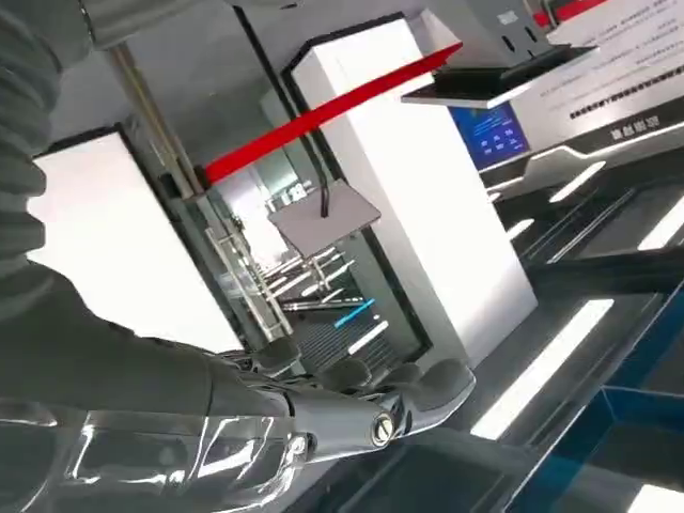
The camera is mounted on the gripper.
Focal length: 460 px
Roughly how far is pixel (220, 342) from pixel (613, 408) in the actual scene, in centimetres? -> That's roughly 227.4 centimetres.
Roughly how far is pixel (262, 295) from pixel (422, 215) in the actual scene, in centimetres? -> That's roughly 127.4 centimetres.
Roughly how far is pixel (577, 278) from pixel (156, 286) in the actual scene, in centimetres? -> That's roughly 317.8 centimetres.
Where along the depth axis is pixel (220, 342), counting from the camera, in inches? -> Roughly 119.7 inches from the viewpoint.
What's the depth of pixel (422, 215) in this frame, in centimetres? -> Looks like 332.4 centimetres.
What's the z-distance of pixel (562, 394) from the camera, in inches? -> The camera is 103.0 inches from pixel (562, 394).
